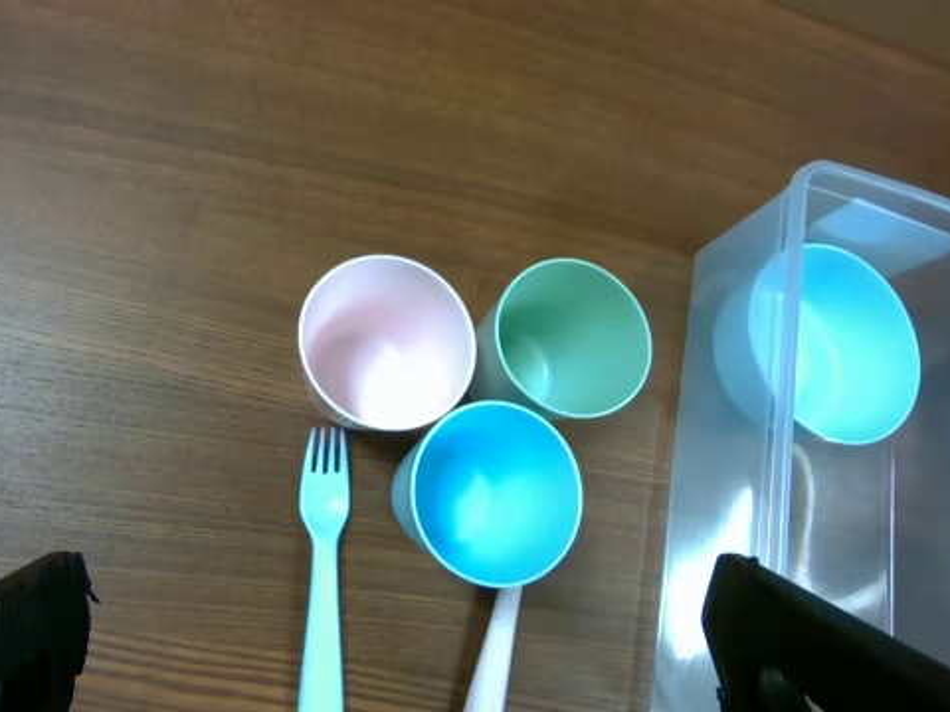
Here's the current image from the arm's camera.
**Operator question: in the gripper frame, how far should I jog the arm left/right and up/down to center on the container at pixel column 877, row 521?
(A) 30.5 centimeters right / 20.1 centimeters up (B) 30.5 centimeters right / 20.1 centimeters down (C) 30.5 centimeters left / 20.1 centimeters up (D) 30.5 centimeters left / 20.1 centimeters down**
B

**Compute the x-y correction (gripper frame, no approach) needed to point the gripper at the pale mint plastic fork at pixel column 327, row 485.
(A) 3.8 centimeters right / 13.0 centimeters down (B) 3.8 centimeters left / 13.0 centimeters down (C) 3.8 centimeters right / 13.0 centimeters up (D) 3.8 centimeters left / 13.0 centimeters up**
B

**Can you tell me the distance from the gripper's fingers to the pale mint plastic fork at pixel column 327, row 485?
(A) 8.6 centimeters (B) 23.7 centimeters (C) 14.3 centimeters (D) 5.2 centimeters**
B

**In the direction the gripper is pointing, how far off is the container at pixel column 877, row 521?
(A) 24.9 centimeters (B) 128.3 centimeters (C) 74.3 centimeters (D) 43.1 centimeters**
A

